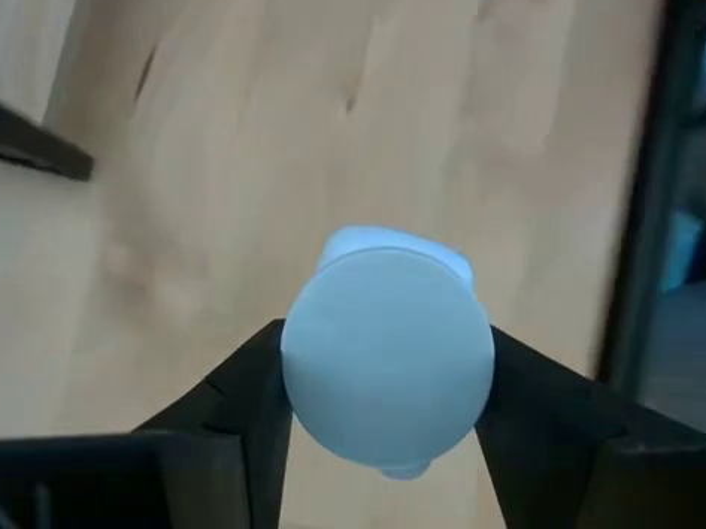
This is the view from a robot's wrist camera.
For the white bottle at (385, 335), is its width over 0.02 m? Yes.
